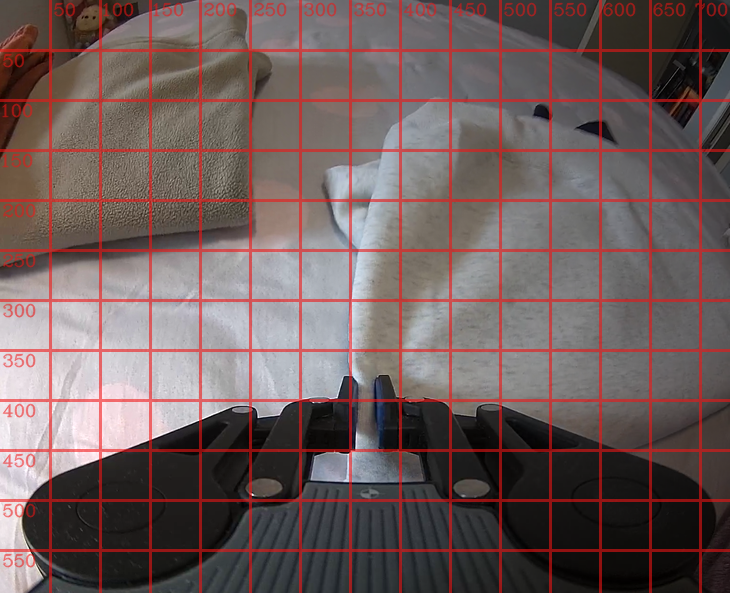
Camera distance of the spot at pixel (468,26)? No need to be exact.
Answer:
Measured from the camera, the spot at pixel (468,26) is 65 centimeters away.
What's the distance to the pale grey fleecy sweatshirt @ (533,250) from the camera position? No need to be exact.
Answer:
Seen from the camera, the pale grey fleecy sweatshirt @ (533,250) lies at a depth of 21 centimeters.
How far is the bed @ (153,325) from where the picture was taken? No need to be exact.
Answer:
The distance from the camera to the bed @ (153,325) comes out to 19 centimeters.
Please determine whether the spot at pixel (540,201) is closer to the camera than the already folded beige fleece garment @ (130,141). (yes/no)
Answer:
No
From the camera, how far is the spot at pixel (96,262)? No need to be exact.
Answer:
In this image, the depth of the spot at pixel (96,262) is roughly 20 centimeters.
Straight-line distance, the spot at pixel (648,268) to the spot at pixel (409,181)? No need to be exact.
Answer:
The distance from the spot at pixel (648,268) to the spot at pixel (409,181) is 20 centimeters.
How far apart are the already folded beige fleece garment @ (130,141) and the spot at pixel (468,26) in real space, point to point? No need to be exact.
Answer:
Going straight from the already folded beige fleece garment @ (130,141) to the spot at pixel (468,26) covers 83 centimeters.
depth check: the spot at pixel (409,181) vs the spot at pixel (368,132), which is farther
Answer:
As for the spot at pixel (409,181) and the spot at pixel (368,132), the farther away is the spot at pixel (368,132).
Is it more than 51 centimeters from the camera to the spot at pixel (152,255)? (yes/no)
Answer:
No
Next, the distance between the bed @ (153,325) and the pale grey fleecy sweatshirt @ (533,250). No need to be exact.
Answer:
Measured point to point, the bed @ (153,325) and the pale grey fleecy sweatshirt @ (533,250) are 24 centimeters apart.
